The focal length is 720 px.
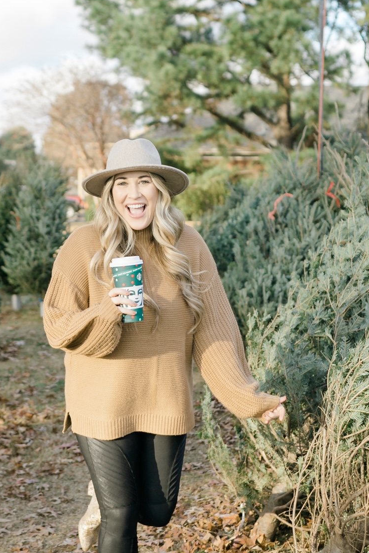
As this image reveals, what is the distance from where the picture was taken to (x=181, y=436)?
3.10 m

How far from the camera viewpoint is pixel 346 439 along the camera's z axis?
10.7 ft

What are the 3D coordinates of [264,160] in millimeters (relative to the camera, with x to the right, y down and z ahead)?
(1868, -2742, 16892)

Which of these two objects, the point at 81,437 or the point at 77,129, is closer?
the point at 81,437

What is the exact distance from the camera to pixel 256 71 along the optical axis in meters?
18.3

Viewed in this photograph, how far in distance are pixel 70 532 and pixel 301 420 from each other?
1.79 m

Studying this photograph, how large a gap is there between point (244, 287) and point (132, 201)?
3.29m

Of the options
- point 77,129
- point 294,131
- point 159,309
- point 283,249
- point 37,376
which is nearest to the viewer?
point 159,309

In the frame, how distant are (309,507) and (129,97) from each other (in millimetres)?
22706

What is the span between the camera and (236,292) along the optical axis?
634cm

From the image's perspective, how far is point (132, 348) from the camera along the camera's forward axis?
2.94 meters

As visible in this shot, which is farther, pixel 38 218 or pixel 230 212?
pixel 38 218

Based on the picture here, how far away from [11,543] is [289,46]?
46.7ft

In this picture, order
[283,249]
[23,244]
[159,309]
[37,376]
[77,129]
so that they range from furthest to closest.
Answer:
[77,129]
[23,244]
[37,376]
[283,249]
[159,309]

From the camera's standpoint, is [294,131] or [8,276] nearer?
[8,276]

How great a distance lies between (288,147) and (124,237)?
653 inches

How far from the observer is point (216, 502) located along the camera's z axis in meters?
4.99

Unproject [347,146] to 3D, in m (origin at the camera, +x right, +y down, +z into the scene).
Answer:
(1.82, -1.46, 8.08)

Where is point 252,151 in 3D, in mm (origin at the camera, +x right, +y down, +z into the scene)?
(1911, -3528, 20158)

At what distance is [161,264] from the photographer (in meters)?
3.07

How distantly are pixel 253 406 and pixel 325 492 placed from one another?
521 millimetres

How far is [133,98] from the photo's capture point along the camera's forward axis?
20.3 meters

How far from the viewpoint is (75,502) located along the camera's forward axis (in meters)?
5.20
